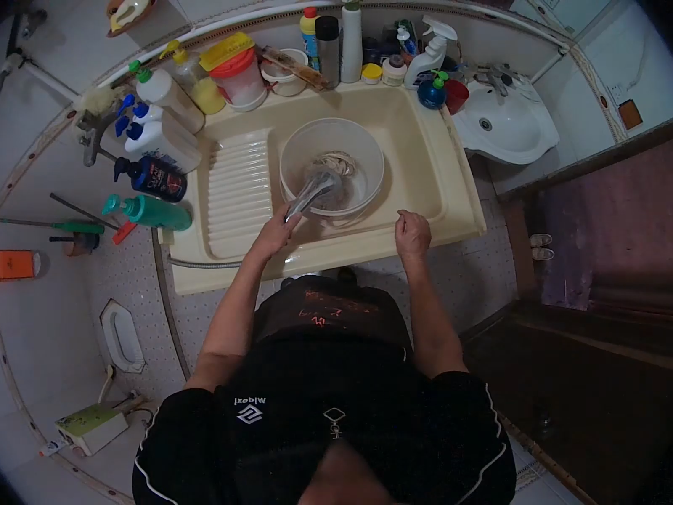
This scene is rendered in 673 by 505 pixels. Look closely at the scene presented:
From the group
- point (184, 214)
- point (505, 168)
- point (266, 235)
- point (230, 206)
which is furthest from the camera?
point (505, 168)

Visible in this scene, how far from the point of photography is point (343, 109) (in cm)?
75.1

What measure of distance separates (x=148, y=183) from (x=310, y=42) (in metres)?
0.495

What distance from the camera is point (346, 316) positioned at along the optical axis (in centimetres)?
42.9

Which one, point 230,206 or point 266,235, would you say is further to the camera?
point 230,206

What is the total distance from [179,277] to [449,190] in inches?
28.44

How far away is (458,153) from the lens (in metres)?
0.594

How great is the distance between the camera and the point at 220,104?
57.6 cm

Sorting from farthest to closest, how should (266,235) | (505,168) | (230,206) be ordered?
(505,168) > (230,206) > (266,235)

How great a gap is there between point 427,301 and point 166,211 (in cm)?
59.9

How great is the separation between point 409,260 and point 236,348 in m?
0.383

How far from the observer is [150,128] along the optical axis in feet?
1.258

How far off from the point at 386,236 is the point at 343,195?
0.551ft

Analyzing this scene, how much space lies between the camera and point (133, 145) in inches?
14.89

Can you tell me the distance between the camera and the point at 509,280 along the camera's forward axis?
1.333 metres

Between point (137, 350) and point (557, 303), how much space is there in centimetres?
290.5

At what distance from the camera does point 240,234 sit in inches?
25.05

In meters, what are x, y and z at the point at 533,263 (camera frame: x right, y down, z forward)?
(1.331, 0.081, 1.369)

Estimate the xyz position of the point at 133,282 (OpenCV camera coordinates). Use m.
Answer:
(-1.235, 0.192, 1.218)

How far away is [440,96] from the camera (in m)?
0.546

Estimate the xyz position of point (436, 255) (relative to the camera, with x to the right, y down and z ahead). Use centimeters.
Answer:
(54.1, 1.7, 133.1)

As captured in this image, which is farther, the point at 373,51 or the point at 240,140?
the point at 240,140
